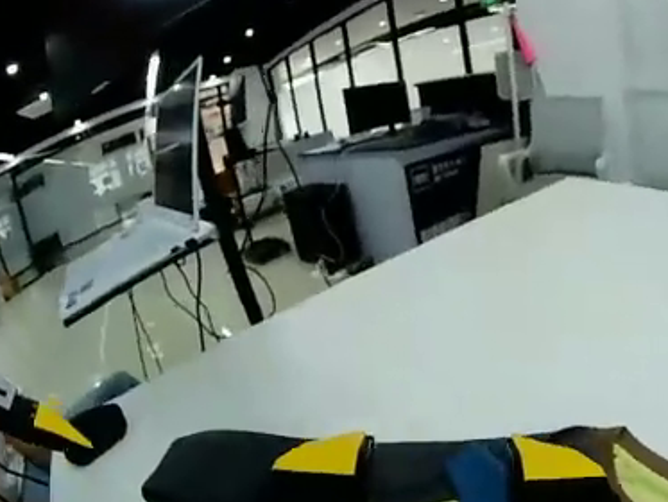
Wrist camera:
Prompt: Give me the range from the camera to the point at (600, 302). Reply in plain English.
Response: The point at (600, 302) has a depth from the camera of 13.6 in.

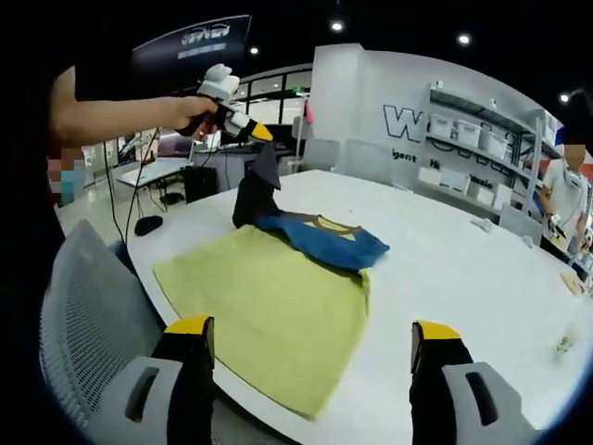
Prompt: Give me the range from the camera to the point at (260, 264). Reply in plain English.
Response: The point at (260, 264) has a depth from the camera of 14.0 in.

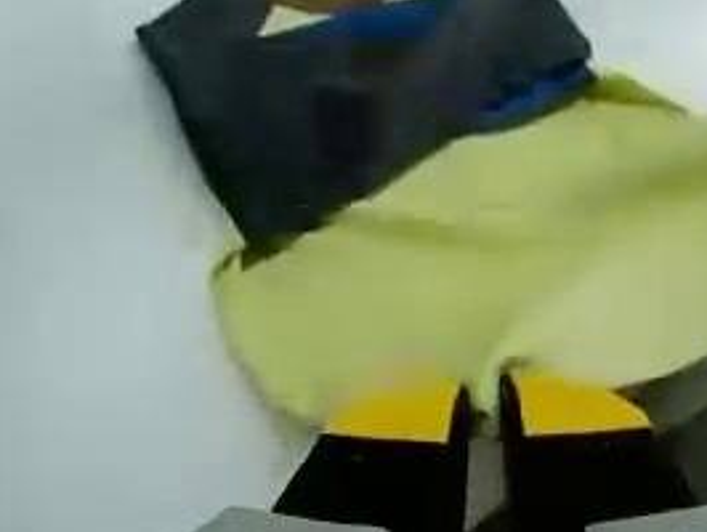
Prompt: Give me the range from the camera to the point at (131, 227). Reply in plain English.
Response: The point at (131, 227) has a depth from the camera of 11.0 in.

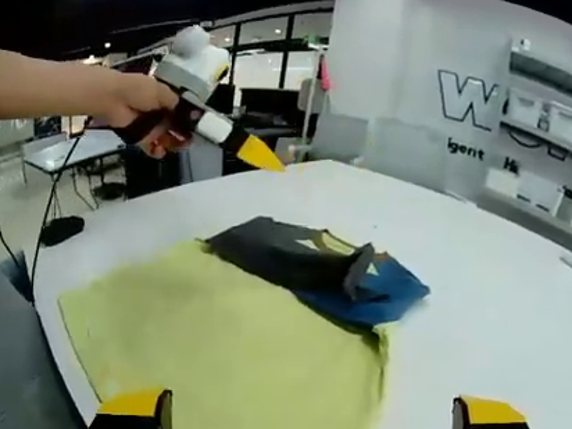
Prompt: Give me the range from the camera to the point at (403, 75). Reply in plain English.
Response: The point at (403, 75) has a depth from the camera of 95.3 in.

